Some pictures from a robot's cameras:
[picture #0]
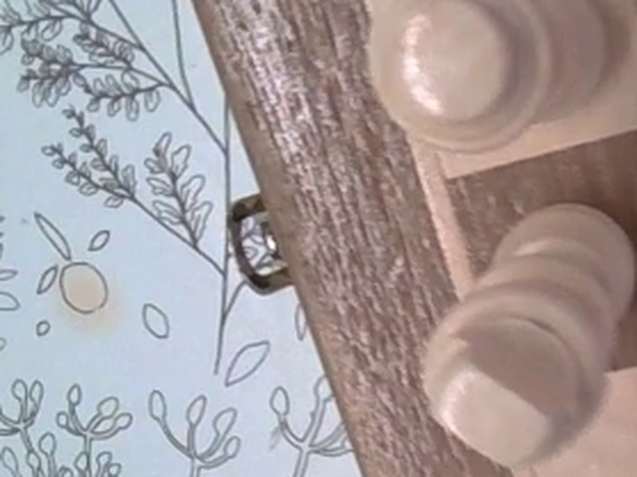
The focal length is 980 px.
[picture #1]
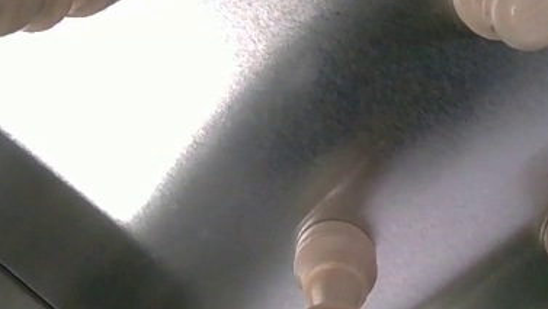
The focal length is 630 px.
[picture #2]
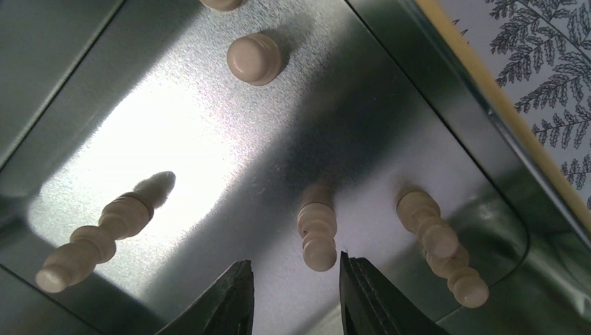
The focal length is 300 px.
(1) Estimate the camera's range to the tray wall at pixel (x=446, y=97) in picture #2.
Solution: around 4 in
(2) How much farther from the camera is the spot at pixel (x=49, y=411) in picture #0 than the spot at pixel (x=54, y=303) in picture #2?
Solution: 2 in
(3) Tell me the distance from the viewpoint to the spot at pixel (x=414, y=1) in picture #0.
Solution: around 3 in
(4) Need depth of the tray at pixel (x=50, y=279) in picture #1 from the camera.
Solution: around 6 in
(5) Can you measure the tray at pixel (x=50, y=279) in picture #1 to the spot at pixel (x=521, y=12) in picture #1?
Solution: around 5 in
